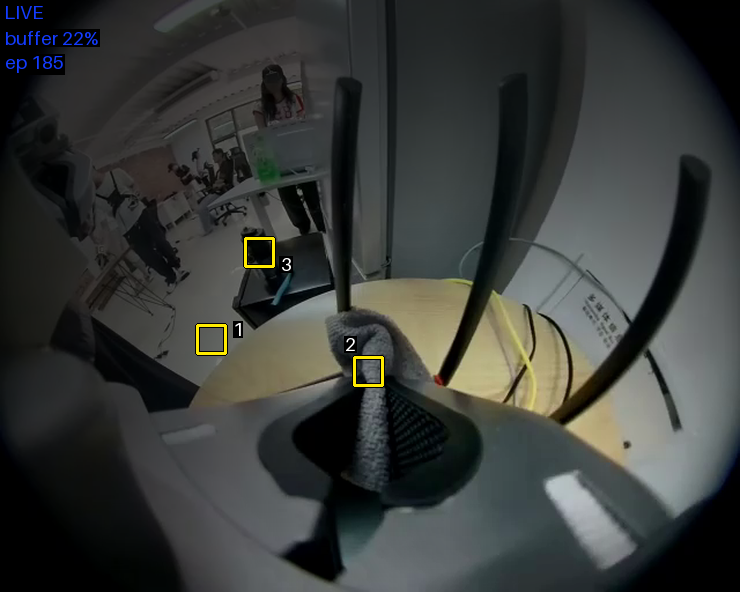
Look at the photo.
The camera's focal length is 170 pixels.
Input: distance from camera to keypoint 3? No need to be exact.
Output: 54cm
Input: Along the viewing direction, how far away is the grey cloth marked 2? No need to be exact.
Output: 10cm
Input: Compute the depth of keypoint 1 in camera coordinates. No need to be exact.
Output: 114cm
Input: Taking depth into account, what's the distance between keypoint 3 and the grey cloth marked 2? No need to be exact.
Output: 61cm
